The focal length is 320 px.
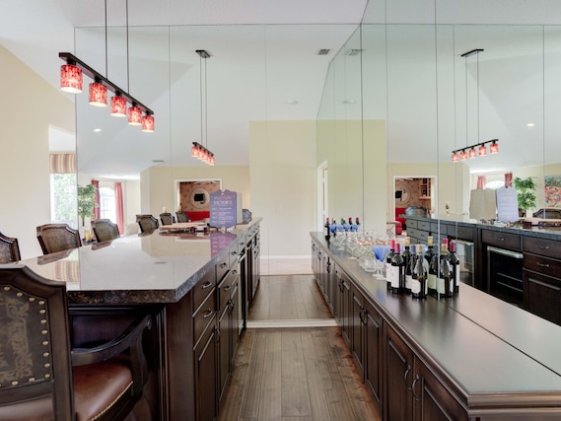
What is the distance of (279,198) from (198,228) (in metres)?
1.86

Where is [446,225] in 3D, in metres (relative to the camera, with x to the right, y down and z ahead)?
(0.86, 0.08, 1.65)

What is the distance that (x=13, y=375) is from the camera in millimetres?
815

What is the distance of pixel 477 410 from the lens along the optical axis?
84 cm

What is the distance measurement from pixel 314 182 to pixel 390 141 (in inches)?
127

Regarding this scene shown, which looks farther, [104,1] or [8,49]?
[8,49]

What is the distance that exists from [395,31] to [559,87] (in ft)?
6.12

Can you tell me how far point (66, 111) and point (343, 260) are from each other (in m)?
5.49

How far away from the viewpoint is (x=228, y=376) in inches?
87.6

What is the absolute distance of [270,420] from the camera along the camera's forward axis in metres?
1.93

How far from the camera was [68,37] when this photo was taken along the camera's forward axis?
13.4 ft

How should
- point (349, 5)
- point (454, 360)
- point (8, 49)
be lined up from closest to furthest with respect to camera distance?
point (454, 360)
point (349, 5)
point (8, 49)

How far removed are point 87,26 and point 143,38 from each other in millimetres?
616

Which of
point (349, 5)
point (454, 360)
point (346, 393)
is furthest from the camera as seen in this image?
point (349, 5)

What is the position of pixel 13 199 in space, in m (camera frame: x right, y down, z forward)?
(-3.55, -0.14, 4.34)

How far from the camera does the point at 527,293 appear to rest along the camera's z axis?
1124 millimetres

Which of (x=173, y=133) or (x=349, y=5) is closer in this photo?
(x=349, y=5)

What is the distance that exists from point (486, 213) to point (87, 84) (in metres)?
5.27

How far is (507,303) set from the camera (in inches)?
51.1

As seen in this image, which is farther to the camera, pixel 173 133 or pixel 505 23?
pixel 173 133

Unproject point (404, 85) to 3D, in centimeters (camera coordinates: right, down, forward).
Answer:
(87, -88, 224)

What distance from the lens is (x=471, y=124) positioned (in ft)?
4.23

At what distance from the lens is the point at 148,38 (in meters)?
4.11
